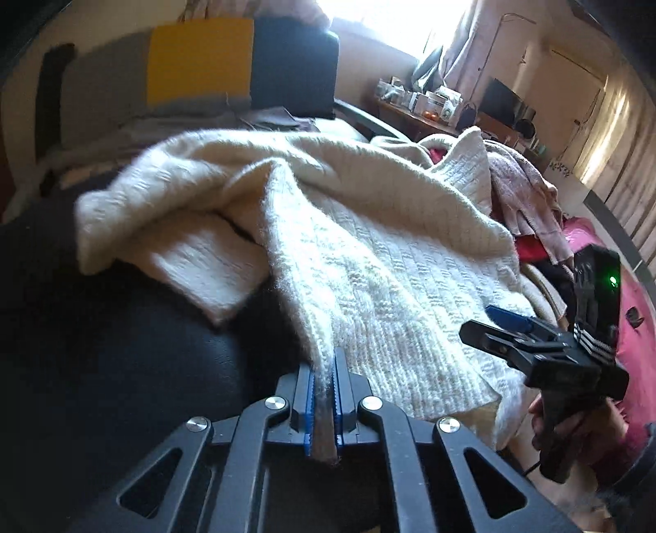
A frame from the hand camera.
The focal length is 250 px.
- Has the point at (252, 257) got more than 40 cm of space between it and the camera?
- No.
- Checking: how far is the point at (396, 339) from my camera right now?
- Along the camera's viewing axis, the point at (396, 339) is 15.5 cm out.
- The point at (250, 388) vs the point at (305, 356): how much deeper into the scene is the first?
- The distance from the camera to the point at (250, 388) exceeds that to the point at (305, 356) by 3.2 cm.
